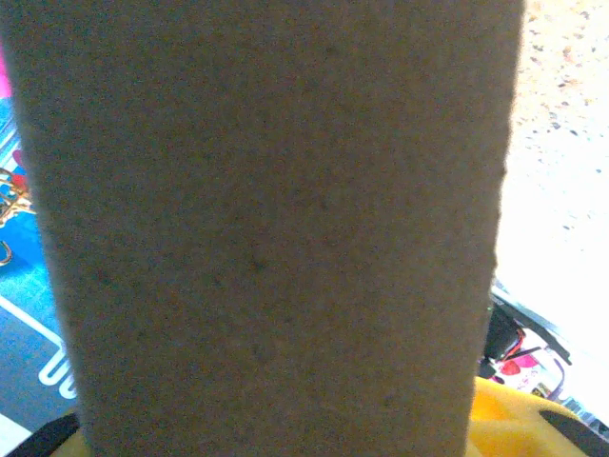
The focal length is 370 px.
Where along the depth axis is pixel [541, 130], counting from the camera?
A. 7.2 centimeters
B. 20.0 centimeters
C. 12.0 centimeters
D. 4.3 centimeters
C
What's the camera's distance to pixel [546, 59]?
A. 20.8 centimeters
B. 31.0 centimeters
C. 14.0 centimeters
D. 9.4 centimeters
D
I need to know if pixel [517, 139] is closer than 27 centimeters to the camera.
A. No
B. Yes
B
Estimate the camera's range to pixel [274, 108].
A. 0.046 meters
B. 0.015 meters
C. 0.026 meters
A
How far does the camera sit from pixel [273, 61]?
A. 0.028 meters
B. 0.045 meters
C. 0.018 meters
B
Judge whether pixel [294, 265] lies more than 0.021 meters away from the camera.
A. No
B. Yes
B
